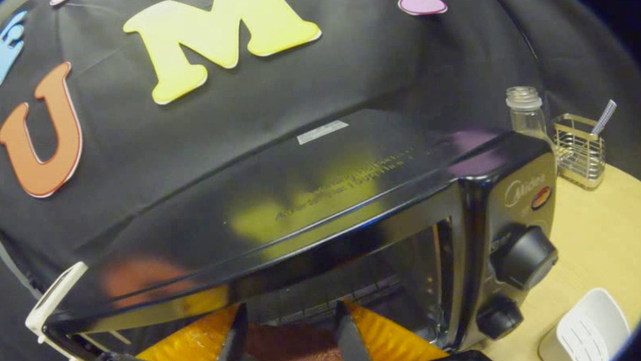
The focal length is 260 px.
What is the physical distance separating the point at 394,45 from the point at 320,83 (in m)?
0.202

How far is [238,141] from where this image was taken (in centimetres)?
45.4

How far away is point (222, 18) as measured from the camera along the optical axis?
0.395 meters

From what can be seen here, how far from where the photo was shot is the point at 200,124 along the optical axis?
430mm

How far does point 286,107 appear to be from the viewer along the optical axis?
46.2cm

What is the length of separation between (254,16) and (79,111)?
42.9 cm

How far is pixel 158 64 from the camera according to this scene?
385mm

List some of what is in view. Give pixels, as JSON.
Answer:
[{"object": "clear bottle", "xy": [527, 111]}, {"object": "black electric oven", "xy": [334, 184]}, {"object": "white slotted dish", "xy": [583, 336]}, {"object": "wire holder", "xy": [579, 139]}]

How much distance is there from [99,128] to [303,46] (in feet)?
1.475

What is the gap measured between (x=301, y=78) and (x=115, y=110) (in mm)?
375

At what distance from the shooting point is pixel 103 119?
36.4 centimetres

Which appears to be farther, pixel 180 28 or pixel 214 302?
pixel 180 28

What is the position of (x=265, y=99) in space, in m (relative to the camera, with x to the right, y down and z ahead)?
(-0.098, -0.175, 0.451)

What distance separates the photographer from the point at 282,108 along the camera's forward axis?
0.461 meters

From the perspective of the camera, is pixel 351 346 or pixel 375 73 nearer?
pixel 351 346

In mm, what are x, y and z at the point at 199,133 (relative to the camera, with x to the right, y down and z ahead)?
(-220, -104, 431)

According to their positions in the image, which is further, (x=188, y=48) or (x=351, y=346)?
(x=188, y=48)

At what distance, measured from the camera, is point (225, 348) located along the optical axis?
3.04 inches
